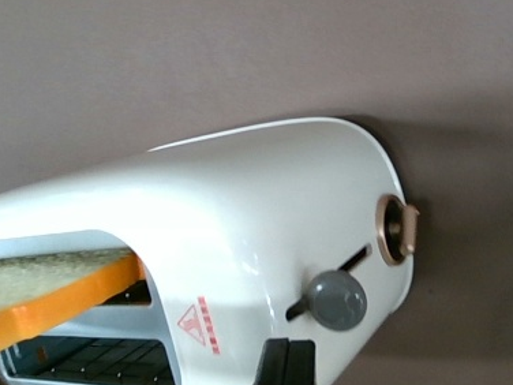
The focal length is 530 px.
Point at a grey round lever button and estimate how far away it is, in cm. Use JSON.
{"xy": [336, 299], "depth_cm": 19.5}
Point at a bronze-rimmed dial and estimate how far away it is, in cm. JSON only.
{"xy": [397, 230], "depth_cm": 28.4}
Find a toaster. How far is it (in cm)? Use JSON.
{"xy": [254, 206], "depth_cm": 20.3}
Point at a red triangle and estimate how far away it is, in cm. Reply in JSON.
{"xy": [199, 326], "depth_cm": 20.2}
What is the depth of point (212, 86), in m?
0.37
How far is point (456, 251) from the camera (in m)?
0.32
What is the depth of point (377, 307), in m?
0.27
